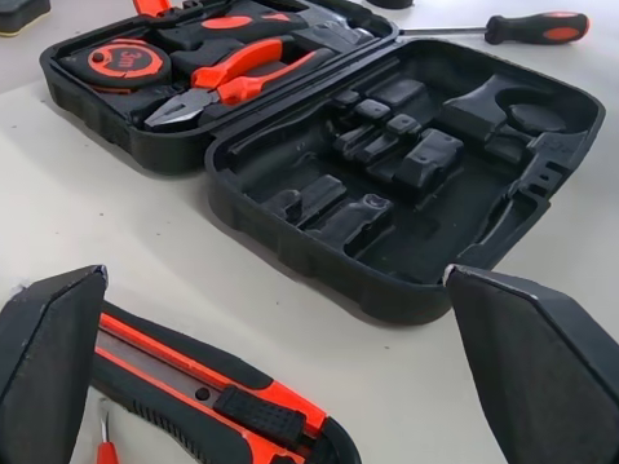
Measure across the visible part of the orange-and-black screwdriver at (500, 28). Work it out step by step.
Real size ≈ 13.6 cm
Edges: (428, 28), (588, 28)
Size in pixels = 588 - 428 = 160 px
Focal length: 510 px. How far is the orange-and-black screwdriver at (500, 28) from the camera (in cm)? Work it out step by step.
Distance = focal length × real size / size in pixels = 510 × 13.6 / 160 = 43.4 cm
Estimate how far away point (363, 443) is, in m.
0.178
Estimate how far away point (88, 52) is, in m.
0.313
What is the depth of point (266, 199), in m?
0.254
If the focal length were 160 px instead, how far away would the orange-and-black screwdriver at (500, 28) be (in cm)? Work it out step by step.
Distance = focal length × real size / size in pixels = 160 × 13.6 / 160 = 13.6 cm
